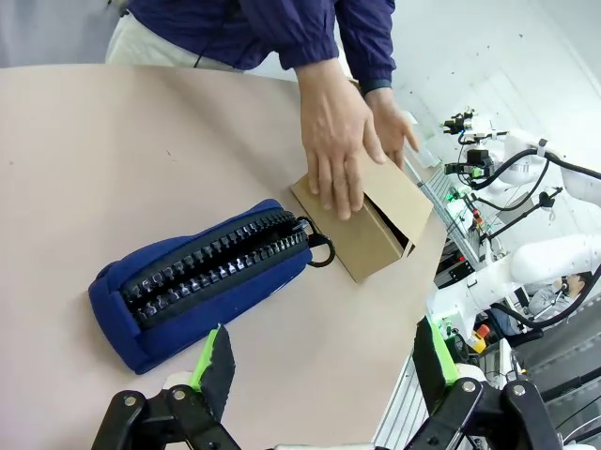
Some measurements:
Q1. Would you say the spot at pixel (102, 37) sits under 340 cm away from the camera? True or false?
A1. True.

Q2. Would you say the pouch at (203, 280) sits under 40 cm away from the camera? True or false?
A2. True.

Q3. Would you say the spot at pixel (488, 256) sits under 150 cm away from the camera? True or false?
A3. False.

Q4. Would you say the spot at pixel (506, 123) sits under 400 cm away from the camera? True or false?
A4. True.

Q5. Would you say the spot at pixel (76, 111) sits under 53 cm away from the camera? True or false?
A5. True.

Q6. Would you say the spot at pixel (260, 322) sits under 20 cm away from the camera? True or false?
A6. False.

